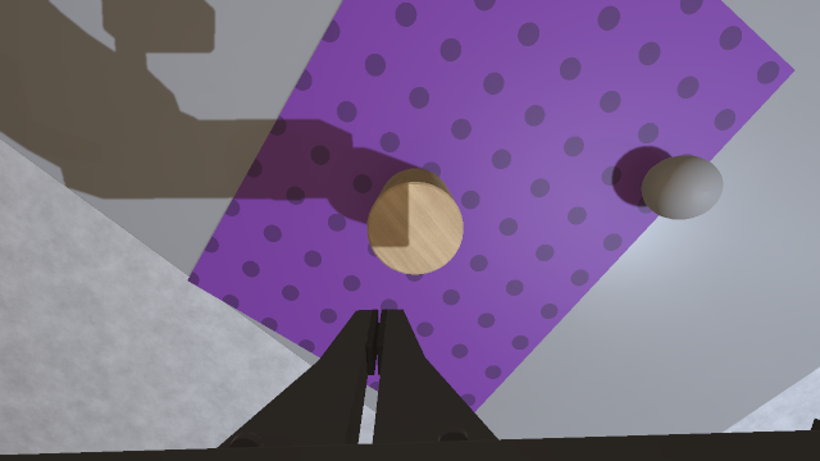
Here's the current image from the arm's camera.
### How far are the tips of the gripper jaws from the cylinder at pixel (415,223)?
0.064 m

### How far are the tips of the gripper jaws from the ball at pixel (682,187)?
0.192 m

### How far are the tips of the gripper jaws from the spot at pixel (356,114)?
0.150 m

